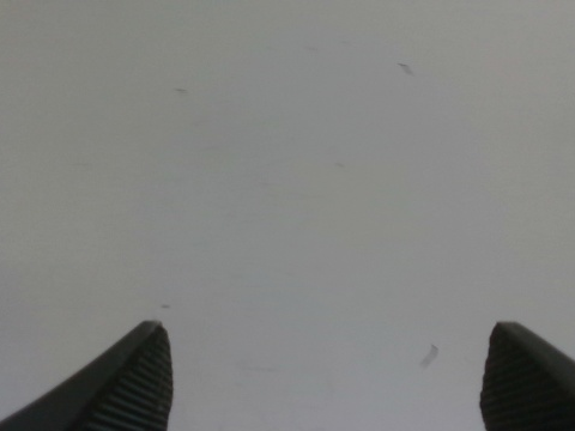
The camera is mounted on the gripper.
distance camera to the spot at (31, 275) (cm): 46.0
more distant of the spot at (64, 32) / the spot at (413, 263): spot at (64, 32)
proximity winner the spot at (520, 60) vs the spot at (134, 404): spot at (134, 404)
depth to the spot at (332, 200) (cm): 46.5
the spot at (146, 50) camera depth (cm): 54.3
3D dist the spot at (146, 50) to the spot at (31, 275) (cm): 24.3
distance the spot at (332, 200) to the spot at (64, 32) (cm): 33.2
